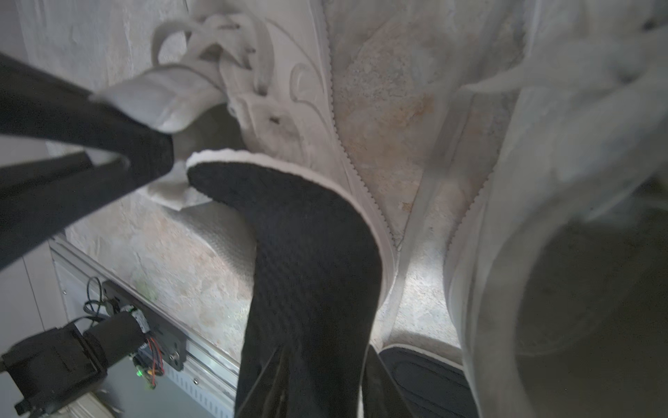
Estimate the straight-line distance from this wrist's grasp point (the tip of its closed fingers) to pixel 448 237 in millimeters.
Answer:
123

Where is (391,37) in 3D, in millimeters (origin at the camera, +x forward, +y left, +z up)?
(154, -45, 113)

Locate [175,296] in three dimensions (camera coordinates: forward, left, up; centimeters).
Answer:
(34.7, 22.0, -10.3)

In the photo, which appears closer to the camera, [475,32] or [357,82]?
[475,32]

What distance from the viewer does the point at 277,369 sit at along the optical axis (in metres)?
0.078

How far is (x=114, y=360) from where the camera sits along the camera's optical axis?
34.5 cm

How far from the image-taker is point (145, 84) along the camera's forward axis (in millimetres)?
76

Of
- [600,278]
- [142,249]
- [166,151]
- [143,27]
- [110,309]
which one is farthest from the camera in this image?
[110,309]

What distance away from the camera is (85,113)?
0.200ft

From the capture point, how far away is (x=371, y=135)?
17.5 centimetres

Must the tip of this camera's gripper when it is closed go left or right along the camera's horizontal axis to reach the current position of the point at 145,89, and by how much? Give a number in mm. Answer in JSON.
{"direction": "left", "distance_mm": 58}

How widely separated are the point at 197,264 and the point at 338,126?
0.246 m

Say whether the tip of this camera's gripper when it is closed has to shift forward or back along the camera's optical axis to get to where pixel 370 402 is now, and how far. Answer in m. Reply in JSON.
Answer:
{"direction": "back", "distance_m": 0.026}

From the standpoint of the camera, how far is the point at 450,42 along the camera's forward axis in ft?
0.466

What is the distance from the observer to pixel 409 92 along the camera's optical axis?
158 millimetres

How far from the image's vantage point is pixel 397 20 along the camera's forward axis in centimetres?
15.1

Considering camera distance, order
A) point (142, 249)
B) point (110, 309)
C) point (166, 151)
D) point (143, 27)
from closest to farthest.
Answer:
point (166, 151)
point (143, 27)
point (142, 249)
point (110, 309)

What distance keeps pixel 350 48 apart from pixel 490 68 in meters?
0.089

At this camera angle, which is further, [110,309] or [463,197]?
[110,309]

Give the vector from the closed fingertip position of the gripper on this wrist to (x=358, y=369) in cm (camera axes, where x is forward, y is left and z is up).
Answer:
(0.2, -1.4, -0.7)

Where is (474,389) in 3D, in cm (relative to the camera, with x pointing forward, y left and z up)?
(8.6, -5.6, -5.7)

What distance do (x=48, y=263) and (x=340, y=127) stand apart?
0.738m

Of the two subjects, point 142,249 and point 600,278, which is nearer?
point 600,278

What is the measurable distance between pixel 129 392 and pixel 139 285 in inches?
12.38

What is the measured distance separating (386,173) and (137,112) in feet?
0.485

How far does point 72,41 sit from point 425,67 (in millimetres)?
437

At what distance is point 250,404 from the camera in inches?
2.53
